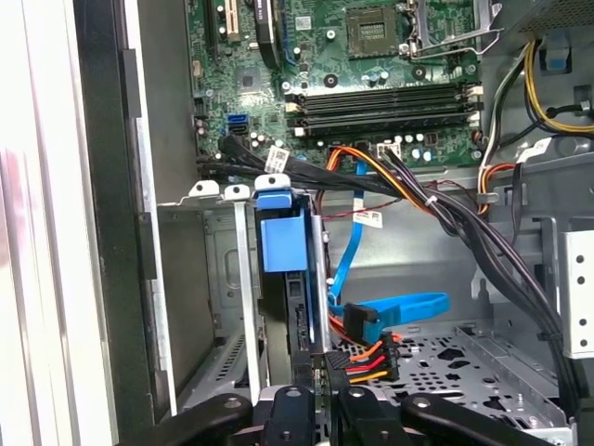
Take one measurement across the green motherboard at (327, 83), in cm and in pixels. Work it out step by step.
Actual span ≈ 23.9 cm
Endpoints: (193, 83), (477, 83)
Apparent span = 477 - 193 = 284 px
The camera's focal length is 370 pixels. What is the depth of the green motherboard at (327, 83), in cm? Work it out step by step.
Depth = focal length * actual span / apparent span = 370 * 23.9 / 284 = 31.1 cm
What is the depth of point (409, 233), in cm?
33.5
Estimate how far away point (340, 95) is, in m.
0.31
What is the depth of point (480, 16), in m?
0.29
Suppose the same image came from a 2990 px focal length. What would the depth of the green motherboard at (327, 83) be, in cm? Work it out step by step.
Depth = focal length * actual span / apparent span = 2990 * 23.9 / 284 = 251.6 cm
